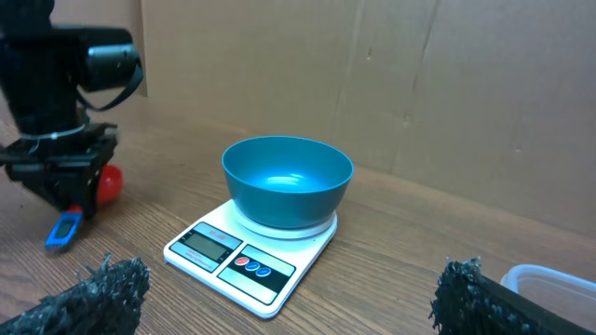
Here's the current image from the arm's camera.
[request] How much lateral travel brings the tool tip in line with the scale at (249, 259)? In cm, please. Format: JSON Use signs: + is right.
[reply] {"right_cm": -5.3}
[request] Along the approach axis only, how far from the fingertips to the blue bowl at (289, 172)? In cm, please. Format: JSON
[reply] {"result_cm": 34.8}
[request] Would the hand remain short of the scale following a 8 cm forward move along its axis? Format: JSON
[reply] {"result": true}
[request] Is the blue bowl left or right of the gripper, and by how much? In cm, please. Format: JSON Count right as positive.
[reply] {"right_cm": -1.2}
